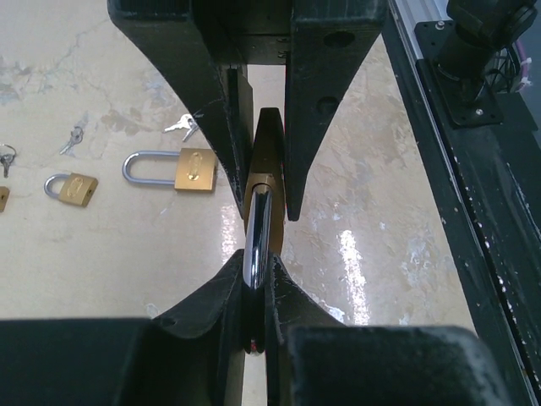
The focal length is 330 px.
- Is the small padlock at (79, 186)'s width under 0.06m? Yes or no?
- Yes
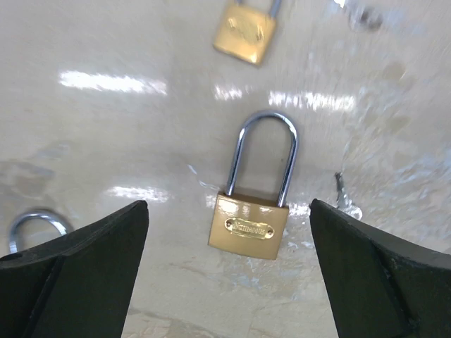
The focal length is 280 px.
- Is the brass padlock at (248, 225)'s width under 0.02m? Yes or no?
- No
